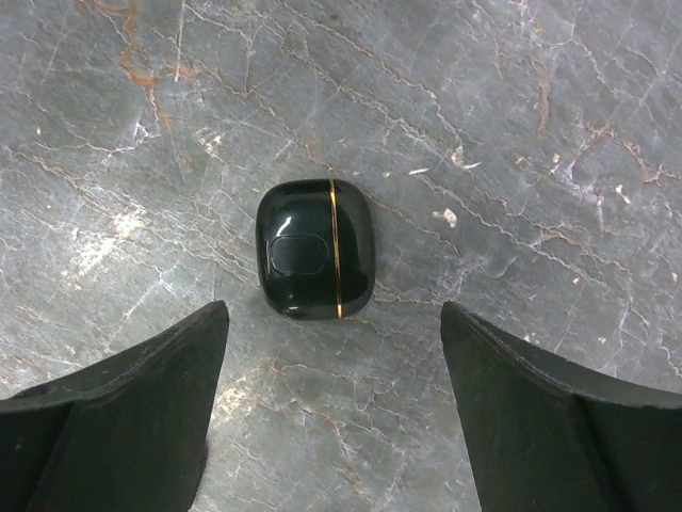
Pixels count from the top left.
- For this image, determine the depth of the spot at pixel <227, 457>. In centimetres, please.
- 17.9 cm
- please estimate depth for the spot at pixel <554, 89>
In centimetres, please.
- 17.0 cm
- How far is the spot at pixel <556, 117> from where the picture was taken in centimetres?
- 17.2 cm
